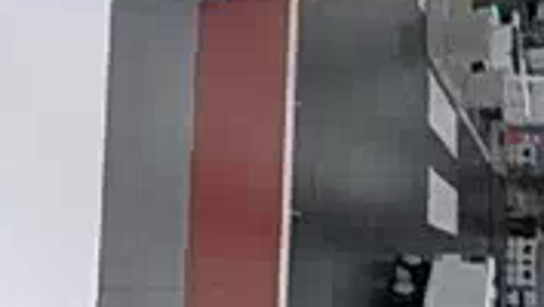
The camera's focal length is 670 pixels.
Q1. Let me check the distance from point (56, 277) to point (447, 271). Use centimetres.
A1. 471.4 cm

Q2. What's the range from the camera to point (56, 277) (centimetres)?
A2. 40.4 cm

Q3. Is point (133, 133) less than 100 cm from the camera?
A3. No

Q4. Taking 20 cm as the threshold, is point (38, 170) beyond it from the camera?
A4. Yes

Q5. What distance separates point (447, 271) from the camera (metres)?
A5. 4.850 m

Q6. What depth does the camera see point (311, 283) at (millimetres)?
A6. 3320 mm

